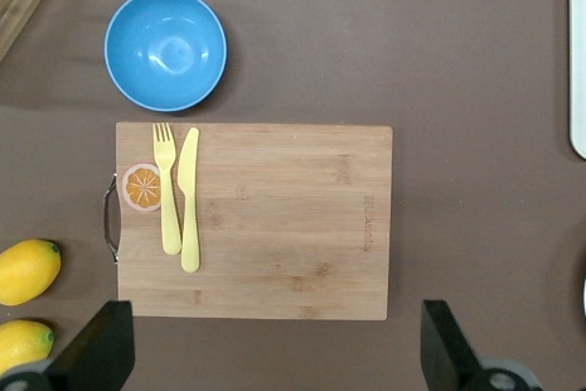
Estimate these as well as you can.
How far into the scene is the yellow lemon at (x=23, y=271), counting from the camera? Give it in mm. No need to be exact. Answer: In this image, the depth of the yellow lemon at (x=23, y=271) is roughly 555 millimeters.
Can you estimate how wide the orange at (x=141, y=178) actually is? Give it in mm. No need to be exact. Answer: The true width of the orange at (x=141, y=178) is 46 millimeters.
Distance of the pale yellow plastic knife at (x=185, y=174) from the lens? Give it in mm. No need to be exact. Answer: Relative to the camera, the pale yellow plastic knife at (x=185, y=174) sits at a depth of 583 millimeters.
